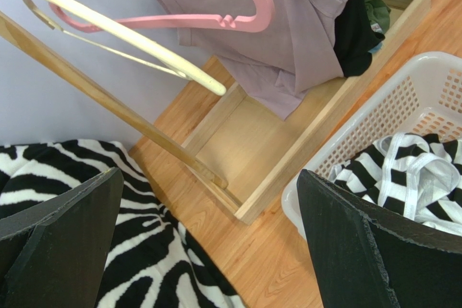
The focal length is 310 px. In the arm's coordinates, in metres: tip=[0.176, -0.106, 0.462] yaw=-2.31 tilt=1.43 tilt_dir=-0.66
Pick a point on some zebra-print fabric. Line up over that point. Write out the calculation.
Zebra-print fabric: pixel (163, 273)
Spot straight below the gripper: (353, 278)
Offset right in the image ≈ -0.275 m
Offset up in the image ≈ 0.008 m
Image right, in the arm's axes = (cos(yaw), sin(yaw)) = (cos(-2.31), sin(-2.31)) = (-0.674, -0.739)
Image up, in the arm's axes = (-sin(yaw), cos(yaw)) = (0.739, -0.674)
Move = offset right × image right + offset up × image up = -0.275 × (-0.674, -0.739) + 0.008 × (0.739, -0.674) = (0.191, 0.198) m
New position = tip + move = (0.176, -0.106) + (0.191, 0.198) = (0.367, 0.092) m
Length of the move = √(0.191² + 0.198²) = 0.275 m
Lined up already (within 0.02 m)? 0.275 ≥ 0.02, so no
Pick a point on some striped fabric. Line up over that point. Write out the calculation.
Striped fabric: pixel (443, 183)
Spot straight below the gripper: (353, 278)
Offset right in the image ≈ 0.143 m
Offset up in the image ≈ 0.094 m
Image right, in the arm's axes = (cos(yaw), sin(yaw)) = (cos(-2.31), sin(-2.31)) = (-0.674, -0.739)
Image up, in the arm's axes = (-sin(yaw), cos(yaw)) = (0.739, -0.674)
Move = offset right × image right + offset up × image up = 0.143 × (-0.674, -0.739) + 0.094 × (0.739, -0.674) = (-0.027, -0.169) m
New position = tip + move = (0.176, -0.106) + (-0.027, -0.169) = (0.149, -0.275) m
Length of the move = √((-0.027)² + (-0.169)²) = 0.171 m
Lined up already (within 0.02 m)? 0.171 ≥ 0.02, so no
